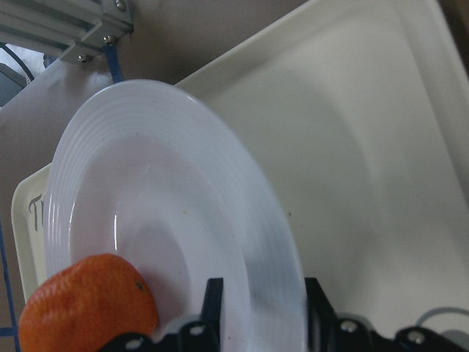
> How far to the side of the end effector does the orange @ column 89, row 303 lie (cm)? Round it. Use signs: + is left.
+9
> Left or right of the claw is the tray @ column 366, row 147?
right
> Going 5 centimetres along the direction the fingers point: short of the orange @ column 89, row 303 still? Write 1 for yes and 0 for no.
0
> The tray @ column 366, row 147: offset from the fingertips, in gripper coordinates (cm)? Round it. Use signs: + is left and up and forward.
[-5, +7, +2]
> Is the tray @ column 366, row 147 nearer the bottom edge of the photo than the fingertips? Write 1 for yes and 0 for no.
0
